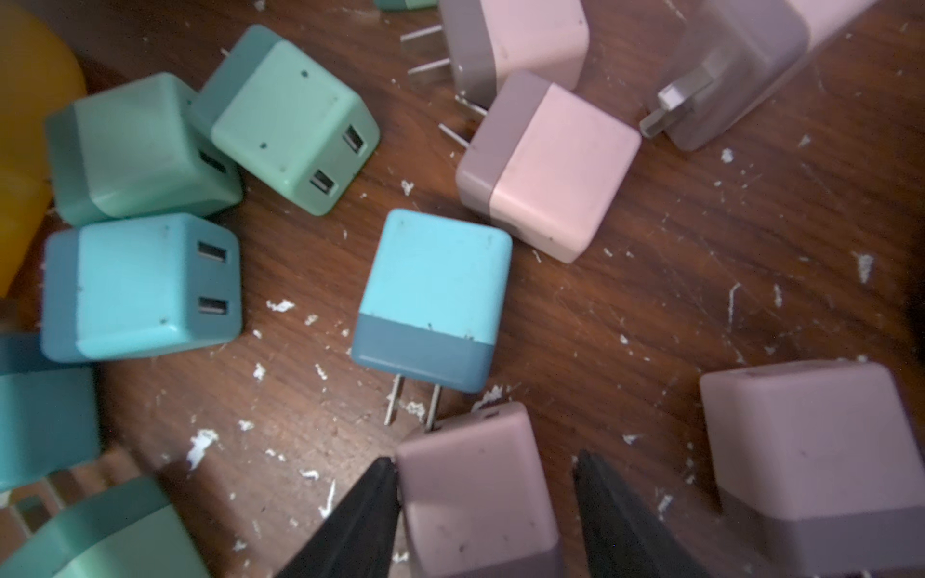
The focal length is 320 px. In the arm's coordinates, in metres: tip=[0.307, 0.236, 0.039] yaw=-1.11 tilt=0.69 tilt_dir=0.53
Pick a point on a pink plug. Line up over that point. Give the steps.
Pink plug: pixel (475, 494)
Where the gripper would land: (478, 475)
Error right in the image ≈ 0.000 m
Error up in the image ≈ -0.003 m
Image right, in the arm's axes = (cos(yaw), sin(yaw)) = (cos(-1.11), sin(-1.11)) = (0.445, -0.896)
Image up, in the arm's axes = (-sin(yaw), cos(yaw)) = (0.896, 0.445)
Move = error right × image right + error up × image up = 0.000 × (0.445, -0.896) + (-0.003) × (0.896, 0.445) = (-0.003, -0.001) m
Goal = tip + move = (0.307, 0.236) + (-0.003, -0.001) = (0.304, 0.235) m
Length of the move = √((-0.003)² + (-0.001)²) = 0.003 m
Lined up to begin with (within 0.02 m)? 0.003 < 0.02, so yes
